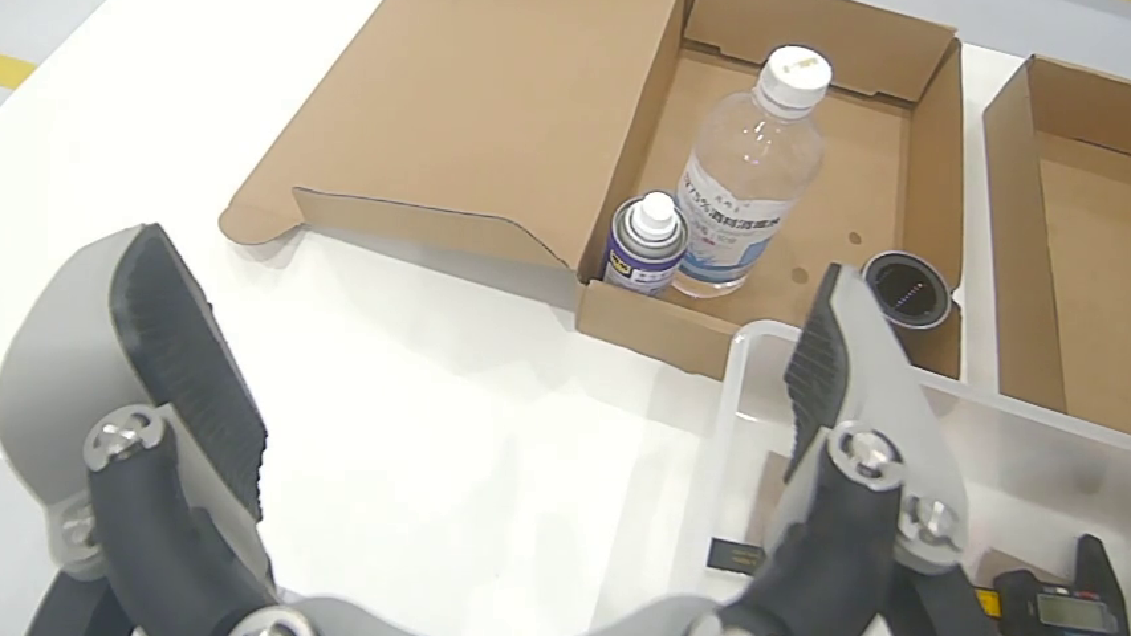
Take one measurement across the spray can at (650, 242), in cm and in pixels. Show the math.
Real size ≈ 4.1 cm
Edges: (610, 229), (682, 253)
Apparent size = √((682 − 610)² + (253 − 229)²) = 76 px
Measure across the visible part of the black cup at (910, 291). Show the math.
Real size ≈ 5.0 cm
Edges: (887, 252), (933, 329)
Apparent size = √((933 − 887)² + (329 − 252)²) = 90 px
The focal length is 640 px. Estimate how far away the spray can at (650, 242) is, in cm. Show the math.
Depth = focal length × real size ÷ apparent size = 640 × 4.1 ÷ 76 = 34.5 cm
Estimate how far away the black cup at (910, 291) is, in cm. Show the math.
Depth = focal length × real size ÷ apparent size = 640 × 5.0 ÷ 90 = 35.6 cm
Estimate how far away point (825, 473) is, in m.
0.081
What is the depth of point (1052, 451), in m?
0.312
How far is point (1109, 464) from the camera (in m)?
0.301
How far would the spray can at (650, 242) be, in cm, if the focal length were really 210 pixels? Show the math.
Depth = focal length × real size ÷ apparent size = 210 × 4.1 ÷ 76 = 11.3 cm
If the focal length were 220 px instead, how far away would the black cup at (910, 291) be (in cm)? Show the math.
Depth = focal length × real size ÷ apparent size = 220 × 5.0 ÷ 90 = 12.2 cm
